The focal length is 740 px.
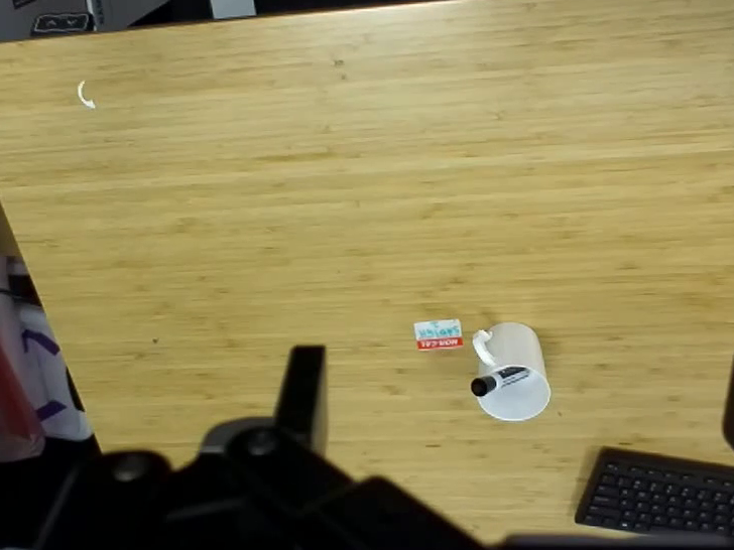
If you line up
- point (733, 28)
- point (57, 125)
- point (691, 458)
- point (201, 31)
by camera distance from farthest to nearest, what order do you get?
1. point (691, 458)
2. point (57, 125)
3. point (201, 31)
4. point (733, 28)

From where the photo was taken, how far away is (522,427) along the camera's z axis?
0.880m

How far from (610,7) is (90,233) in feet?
1.877

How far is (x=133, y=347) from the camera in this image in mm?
892

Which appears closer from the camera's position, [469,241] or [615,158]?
[615,158]

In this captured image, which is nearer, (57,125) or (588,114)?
(588,114)

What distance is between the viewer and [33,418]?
1.250m

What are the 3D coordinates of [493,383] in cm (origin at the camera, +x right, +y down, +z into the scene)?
(12.4, 10.6, 71.7)

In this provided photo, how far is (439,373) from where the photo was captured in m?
0.851

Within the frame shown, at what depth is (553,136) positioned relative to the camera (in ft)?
2.267

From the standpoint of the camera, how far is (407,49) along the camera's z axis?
66.9 centimetres

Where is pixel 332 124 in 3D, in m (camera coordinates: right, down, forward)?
(-0.033, -0.145, 0.714)

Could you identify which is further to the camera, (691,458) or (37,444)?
(37,444)

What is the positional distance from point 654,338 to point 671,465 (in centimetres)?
18.9

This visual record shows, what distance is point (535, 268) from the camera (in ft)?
2.509

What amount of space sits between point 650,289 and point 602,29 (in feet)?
0.902

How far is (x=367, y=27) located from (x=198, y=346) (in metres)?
0.422

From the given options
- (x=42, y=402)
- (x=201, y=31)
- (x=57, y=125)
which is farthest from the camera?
(x=42, y=402)

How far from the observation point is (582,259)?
752mm

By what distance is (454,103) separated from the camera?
68.7cm

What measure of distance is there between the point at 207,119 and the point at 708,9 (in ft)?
1.519

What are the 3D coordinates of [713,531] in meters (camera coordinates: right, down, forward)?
(0.435, 0.323, 0.911)

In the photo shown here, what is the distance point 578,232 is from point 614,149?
0.091 metres
